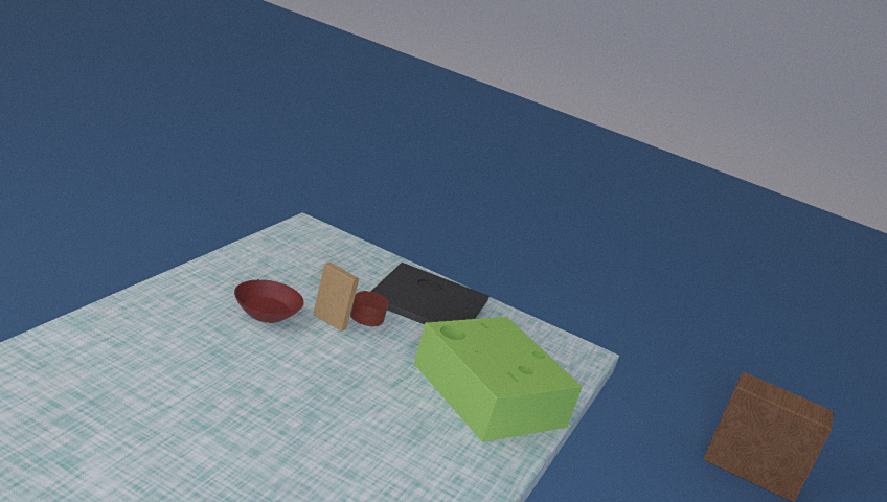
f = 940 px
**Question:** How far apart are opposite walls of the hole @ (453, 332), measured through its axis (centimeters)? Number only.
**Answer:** 3.1

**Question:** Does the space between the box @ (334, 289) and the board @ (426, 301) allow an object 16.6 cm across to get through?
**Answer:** No.

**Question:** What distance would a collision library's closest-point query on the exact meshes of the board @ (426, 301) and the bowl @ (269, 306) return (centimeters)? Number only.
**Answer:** 10.2

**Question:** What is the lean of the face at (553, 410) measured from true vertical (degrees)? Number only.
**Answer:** 0

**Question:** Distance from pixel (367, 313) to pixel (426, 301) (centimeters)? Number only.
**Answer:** 11.3

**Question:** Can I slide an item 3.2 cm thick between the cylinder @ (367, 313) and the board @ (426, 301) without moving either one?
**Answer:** No.

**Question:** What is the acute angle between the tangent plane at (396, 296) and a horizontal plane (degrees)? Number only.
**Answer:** 0

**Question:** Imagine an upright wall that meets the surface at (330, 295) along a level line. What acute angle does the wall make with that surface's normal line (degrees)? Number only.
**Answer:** 90

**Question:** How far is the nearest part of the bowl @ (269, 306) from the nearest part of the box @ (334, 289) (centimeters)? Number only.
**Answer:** 1.6

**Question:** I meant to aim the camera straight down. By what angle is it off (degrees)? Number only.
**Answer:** 67

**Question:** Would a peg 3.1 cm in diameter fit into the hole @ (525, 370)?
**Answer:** No.

